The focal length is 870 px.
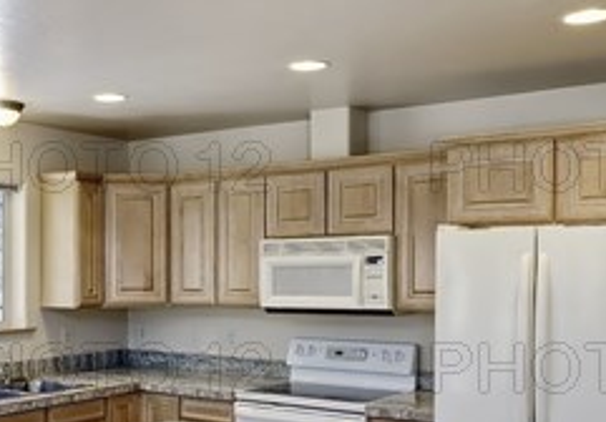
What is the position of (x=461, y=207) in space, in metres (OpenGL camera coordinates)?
(0.67, 0.01, -3.94)

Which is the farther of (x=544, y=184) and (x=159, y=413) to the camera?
(x=159, y=413)

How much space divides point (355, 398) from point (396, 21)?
2042mm

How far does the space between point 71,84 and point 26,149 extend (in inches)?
48.3

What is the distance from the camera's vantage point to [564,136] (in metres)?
3.75

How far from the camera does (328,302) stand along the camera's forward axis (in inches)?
183

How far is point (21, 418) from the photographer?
163 inches

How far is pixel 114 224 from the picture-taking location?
5.24m

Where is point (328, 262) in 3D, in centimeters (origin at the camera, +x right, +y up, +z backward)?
(12, -28, -464)

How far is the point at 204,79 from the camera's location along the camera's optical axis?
4047mm

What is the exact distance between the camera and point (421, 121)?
193 inches

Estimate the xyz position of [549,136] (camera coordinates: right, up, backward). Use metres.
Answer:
(0.99, 0.30, -3.77)

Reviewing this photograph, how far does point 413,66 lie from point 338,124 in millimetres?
948

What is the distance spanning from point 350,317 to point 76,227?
169 cm

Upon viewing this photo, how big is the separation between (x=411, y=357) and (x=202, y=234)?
1.39 m

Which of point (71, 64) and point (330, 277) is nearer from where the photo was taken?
point (71, 64)

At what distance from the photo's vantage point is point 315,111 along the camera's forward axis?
16.1 ft

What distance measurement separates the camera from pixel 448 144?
3984 mm

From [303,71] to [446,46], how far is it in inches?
26.1

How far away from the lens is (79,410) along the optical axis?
453 cm
